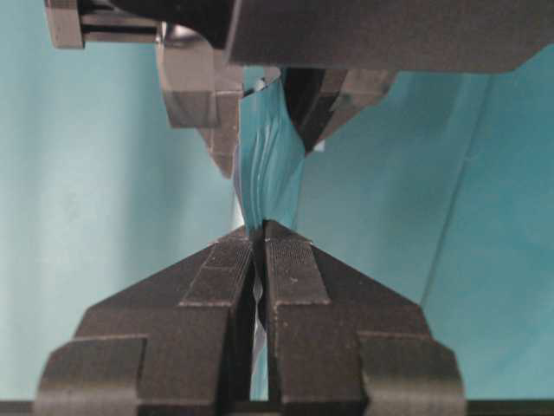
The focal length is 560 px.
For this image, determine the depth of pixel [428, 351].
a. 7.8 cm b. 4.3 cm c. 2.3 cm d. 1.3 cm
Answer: a. 7.8 cm
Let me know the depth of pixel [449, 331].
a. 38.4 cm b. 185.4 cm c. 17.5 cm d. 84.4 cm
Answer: a. 38.4 cm
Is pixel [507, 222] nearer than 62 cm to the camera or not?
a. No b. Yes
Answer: b. Yes
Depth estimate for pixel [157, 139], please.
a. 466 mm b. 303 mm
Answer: b. 303 mm
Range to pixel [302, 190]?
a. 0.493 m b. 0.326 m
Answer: b. 0.326 m
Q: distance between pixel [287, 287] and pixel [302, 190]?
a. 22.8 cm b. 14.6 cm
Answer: a. 22.8 cm
